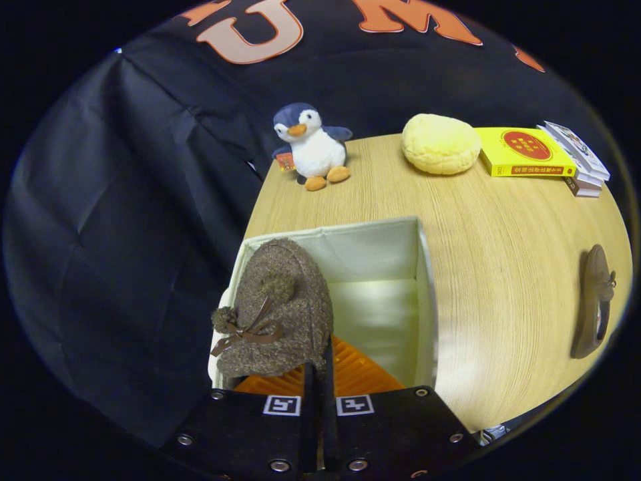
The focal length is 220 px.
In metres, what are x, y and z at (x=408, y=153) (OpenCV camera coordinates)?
(0.179, -0.204, 0.390)

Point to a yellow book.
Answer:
(524, 152)

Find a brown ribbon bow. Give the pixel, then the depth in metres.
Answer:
[247, 332], 0.114 metres

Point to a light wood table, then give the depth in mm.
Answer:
(501, 267), 265 mm

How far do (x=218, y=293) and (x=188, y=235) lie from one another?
0.29 metres

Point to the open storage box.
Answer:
[429,294]

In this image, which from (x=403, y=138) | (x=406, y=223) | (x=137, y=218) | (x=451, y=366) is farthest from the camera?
(x=137, y=218)

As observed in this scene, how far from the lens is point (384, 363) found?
0.24m

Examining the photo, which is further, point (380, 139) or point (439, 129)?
point (380, 139)

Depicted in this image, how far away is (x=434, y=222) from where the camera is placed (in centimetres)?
36.0

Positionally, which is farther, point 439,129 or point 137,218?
point 137,218

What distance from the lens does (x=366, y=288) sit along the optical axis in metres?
0.30

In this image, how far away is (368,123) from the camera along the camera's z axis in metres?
0.58

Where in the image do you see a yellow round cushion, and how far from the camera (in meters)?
(441,143), 0.324 meters

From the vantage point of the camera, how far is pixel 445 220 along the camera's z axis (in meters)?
0.35

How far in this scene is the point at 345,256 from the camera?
9.72 inches

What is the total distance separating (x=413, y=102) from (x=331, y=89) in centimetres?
24.2

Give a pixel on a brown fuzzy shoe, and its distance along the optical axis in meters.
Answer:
(277, 310), 0.124 meters

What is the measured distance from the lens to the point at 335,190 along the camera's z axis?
1.619 ft

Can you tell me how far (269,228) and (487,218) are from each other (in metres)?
0.46

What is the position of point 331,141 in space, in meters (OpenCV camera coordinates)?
(0.024, -0.249, 0.438)

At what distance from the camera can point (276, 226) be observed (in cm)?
49.3

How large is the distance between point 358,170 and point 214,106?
613mm
